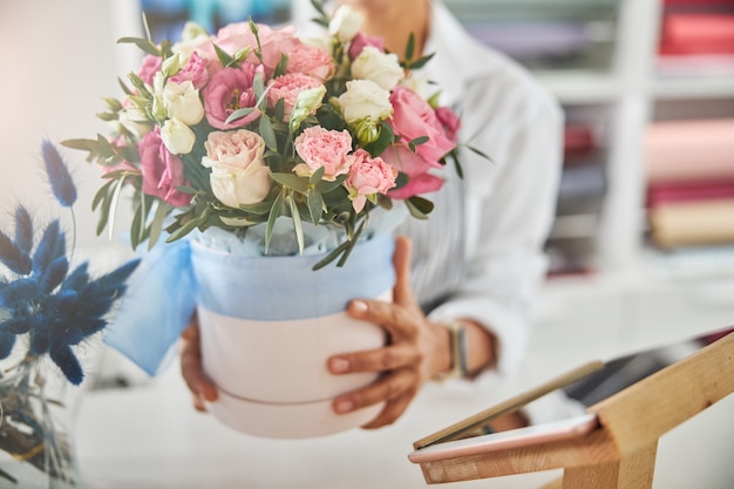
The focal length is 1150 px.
Depth order question: does the blue ribbon come after the wristwatch going away from the camera?
=> No.
how far is it the blue ribbon at (236, 292) to the wristwatch at (456, 351)
(Unit: centimeters)
=> 29.4 cm.
Could you estimate how far the shirt sleeve at (508, 215) is from the camera? (Unit: centimeters)
=> 135.6 cm.
Give me the range from the camera to pixel (155, 55). (Unit: centimeters)
=> 90.6 cm.
